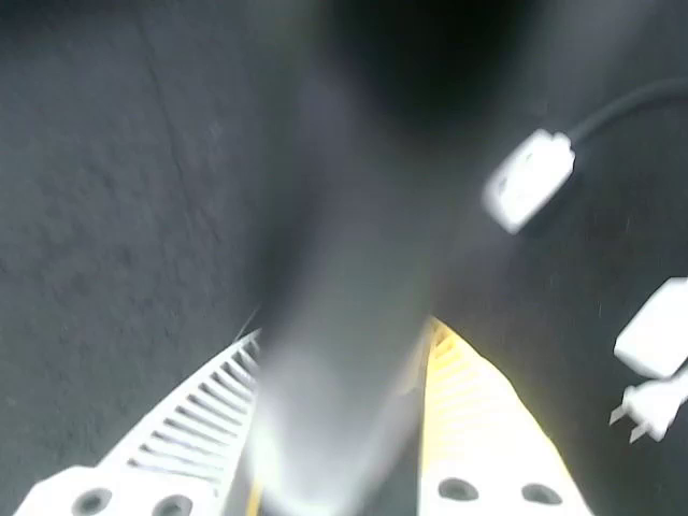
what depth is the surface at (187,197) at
33.6 centimeters
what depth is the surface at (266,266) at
32.0 centimeters
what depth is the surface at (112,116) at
35.3 centimeters
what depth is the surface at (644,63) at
29.9 centimeters
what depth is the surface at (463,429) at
8.5 centimeters
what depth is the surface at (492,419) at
8.6 centimeters
